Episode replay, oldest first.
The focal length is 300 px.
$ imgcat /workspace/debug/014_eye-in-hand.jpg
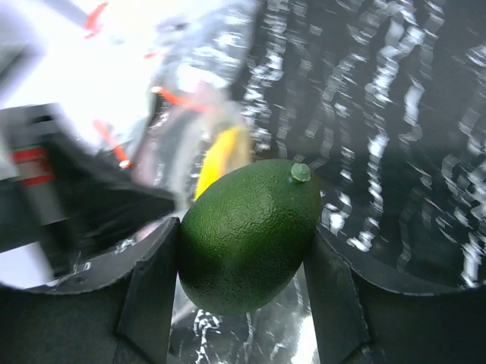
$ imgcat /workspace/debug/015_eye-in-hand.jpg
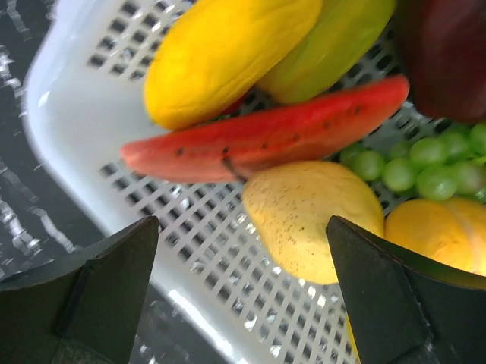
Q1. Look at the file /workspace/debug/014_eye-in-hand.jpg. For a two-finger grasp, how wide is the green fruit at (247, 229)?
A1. 5.2 cm

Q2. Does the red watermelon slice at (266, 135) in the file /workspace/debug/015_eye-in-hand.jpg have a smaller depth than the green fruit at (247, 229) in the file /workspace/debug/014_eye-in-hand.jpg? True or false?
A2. false

